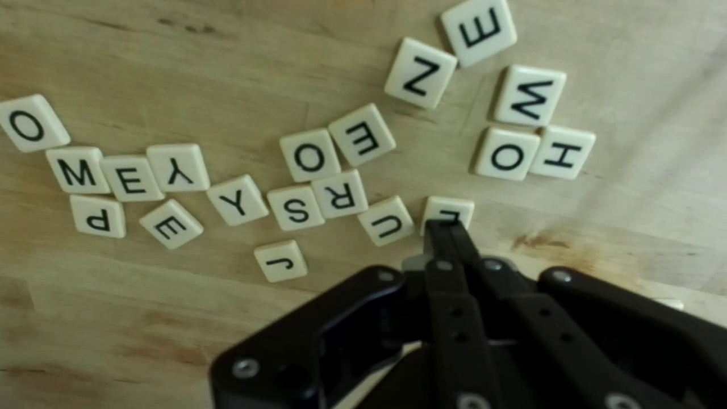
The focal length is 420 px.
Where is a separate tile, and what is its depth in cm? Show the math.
Pixel: (534, 86)
Endpoints: (525, 125), (535, 67)
Apparent size = √((535 - 525)² + (125 - 67)²) = 59 px
Actual size ≈ 1.9 cm
Distance from the camera = focal length × actual size / apparent size = 420 × 1.9 / 59 = 13.5 cm
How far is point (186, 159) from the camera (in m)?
0.15
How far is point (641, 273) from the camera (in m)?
0.19
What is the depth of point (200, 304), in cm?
20.3
